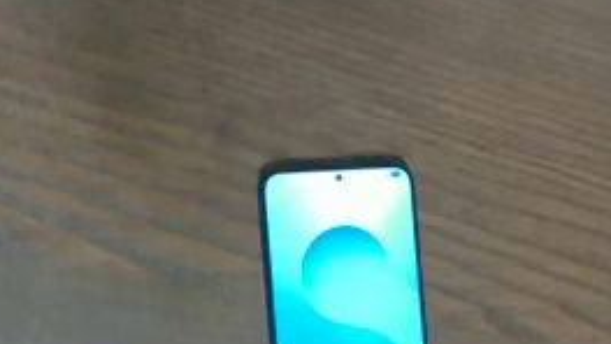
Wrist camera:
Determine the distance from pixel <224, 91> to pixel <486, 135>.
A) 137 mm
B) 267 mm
A) 137 mm
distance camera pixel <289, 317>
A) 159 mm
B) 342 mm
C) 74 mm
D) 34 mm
B) 342 mm
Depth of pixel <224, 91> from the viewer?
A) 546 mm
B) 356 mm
B) 356 mm
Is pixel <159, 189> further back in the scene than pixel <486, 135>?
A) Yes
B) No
B) No
